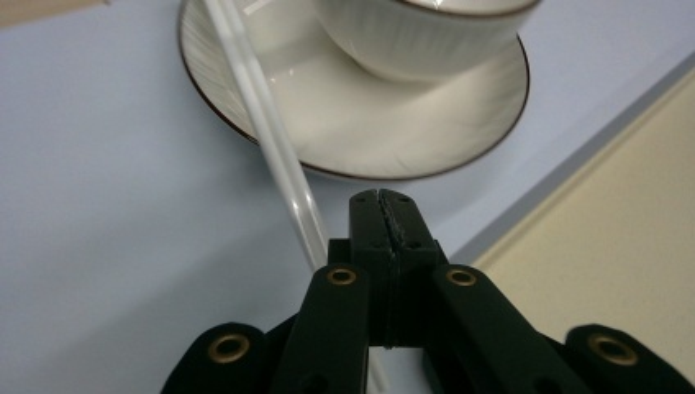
distance from camera to the point at 523,214 - 186 millimeters
range to the point at 172,28 - 206 millimeters
the point at 486,45 observed depth - 151 millimeters
